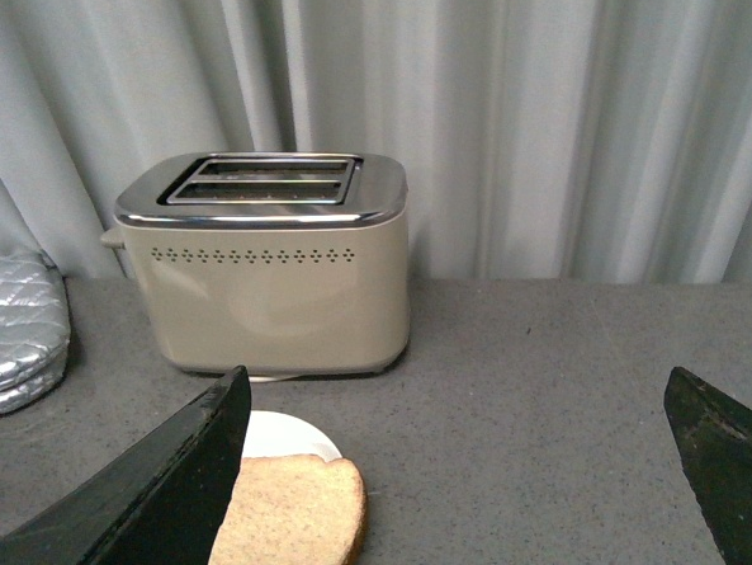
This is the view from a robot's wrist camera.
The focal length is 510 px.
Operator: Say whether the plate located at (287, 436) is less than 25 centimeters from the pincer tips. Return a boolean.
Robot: false
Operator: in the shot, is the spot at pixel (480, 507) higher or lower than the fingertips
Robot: lower
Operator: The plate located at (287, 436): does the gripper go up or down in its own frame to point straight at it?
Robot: down
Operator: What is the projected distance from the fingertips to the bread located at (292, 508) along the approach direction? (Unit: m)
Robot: 0.147 meters
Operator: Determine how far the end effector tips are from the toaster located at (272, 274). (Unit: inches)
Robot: 13.7 inches
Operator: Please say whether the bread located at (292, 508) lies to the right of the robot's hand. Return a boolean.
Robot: false
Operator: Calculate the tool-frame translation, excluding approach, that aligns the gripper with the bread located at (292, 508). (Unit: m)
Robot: left: 0.090 meters / down: 0.259 meters
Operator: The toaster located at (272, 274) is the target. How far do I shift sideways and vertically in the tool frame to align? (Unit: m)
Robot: left: 0.122 meters / down: 0.150 meters
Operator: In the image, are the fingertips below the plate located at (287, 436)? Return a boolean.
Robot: false
